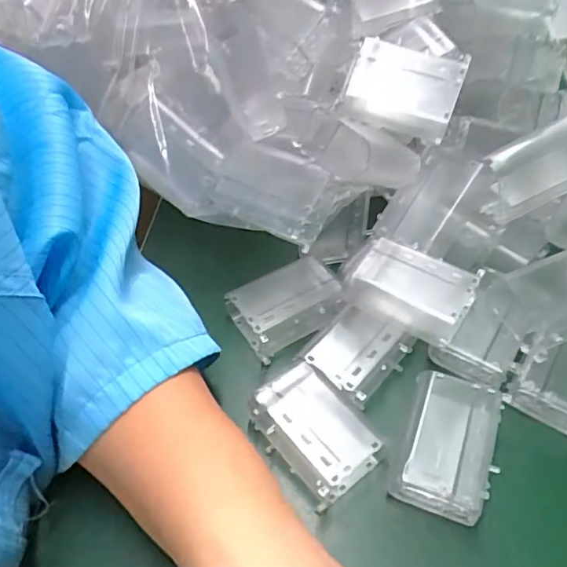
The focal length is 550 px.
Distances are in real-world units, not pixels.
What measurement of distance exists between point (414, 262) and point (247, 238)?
89 mm

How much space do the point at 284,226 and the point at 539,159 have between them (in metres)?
0.141

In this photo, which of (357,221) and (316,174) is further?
(357,221)

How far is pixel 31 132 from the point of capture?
236 millimetres

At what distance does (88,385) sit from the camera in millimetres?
199

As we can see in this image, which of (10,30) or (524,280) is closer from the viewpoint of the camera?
(524,280)

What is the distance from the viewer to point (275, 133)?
287mm

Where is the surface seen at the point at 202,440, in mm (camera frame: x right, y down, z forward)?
(-27, 53, 184)

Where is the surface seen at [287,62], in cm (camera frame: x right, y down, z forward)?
(0.2, -11.7, 28.9)

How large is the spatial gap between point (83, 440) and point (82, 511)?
50 millimetres

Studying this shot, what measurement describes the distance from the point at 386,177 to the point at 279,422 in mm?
137

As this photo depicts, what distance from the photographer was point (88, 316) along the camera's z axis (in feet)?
0.682

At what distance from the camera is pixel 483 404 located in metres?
0.247

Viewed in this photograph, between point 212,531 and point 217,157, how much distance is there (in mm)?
185

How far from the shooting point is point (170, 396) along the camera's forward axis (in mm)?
201

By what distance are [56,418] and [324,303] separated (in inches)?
5.47

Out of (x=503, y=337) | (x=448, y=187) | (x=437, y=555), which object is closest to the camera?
(x=437, y=555)

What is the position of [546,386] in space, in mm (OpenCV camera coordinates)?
(120, 47, 250)

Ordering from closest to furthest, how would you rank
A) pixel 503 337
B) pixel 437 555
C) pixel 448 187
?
pixel 437 555 < pixel 503 337 < pixel 448 187

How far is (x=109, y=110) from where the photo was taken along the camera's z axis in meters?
0.326

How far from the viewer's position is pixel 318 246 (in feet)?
1.107

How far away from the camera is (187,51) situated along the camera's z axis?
11.53 inches

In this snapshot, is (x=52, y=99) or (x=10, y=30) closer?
(x=52, y=99)
